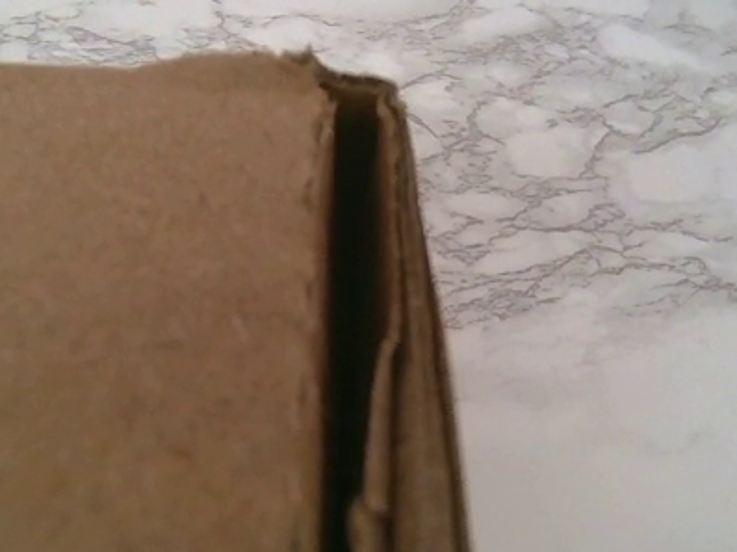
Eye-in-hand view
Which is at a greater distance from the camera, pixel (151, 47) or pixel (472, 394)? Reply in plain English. Between pixel (151, 47) and pixel (472, 394), the object deeper in the scene is pixel (151, 47).
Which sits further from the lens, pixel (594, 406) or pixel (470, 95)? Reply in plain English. Out of pixel (470, 95) and pixel (594, 406), the one further from the camera is pixel (470, 95).
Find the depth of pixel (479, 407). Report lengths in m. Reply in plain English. The z-distance from the camera to pixel (479, 407) is 0.209 m.
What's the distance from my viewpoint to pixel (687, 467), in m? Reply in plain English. Along the camera's viewing axis, pixel (687, 467) is 0.205 m out.
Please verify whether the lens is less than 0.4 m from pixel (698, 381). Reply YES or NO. YES
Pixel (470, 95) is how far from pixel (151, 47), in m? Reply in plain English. From pixel (151, 47) to pixel (470, 95) it is 0.124 m.
